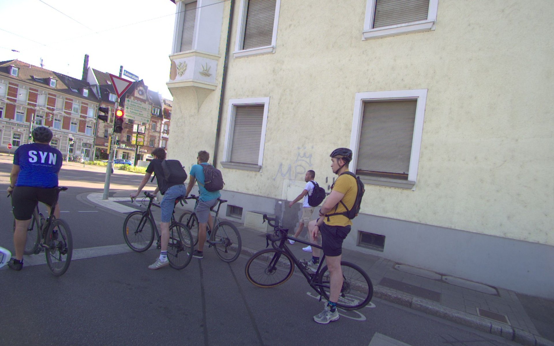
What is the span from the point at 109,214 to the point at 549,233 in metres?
9.94

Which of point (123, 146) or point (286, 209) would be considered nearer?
point (286, 209)

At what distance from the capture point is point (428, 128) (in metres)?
6.01

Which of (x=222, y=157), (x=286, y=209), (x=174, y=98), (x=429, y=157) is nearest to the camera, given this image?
(x=429, y=157)

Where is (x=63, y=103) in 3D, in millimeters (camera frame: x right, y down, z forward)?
(-37554, -13072, 49699)

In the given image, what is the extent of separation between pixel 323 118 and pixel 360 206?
4.36 meters

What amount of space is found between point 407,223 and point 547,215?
7.41 feet

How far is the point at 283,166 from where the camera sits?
25.6 ft

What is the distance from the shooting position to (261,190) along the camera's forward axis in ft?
26.6

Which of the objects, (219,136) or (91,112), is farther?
(91,112)

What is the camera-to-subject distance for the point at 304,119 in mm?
7492

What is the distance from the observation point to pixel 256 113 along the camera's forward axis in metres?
8.55

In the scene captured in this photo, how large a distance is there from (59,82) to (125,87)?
54.8 m

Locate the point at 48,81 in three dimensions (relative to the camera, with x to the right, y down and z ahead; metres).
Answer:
(-38.95, -16.15, 48.21)

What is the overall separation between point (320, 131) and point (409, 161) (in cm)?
220

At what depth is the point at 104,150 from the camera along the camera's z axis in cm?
5612

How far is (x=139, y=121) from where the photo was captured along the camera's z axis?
1080 centimetres

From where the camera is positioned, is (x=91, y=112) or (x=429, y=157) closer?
(x=429, y=157)

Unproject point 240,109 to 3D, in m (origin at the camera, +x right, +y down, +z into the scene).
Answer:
(-1.17, -2.13, 8.86)

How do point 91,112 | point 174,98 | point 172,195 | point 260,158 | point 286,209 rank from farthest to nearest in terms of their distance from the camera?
point 91,112 > point 174,98 > point 260,158 > point 286,209 > point 172,195

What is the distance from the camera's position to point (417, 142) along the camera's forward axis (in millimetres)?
6082

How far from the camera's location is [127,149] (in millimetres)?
58209

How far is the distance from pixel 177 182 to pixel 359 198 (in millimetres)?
2683
